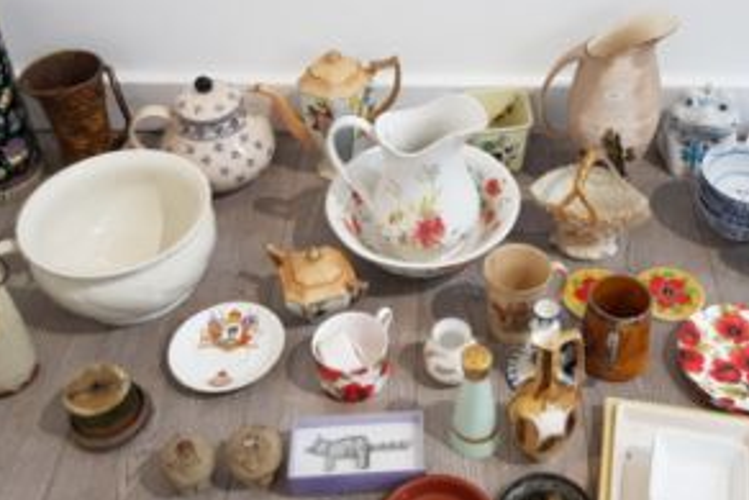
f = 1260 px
Range to the point at x=532, y=442? Tell me briefly.
Approximately 1.3 m.
Range to the white chamber pot near x=119, y=234? Tell me briefly.
Approximately 1.6 m.
Range to the point at x=686, y=126? Tell me briefly.
Approximately 1.7 m.
Range to the point at x=321, y=101? Tell me briefly.
Approximately 1.6 m.
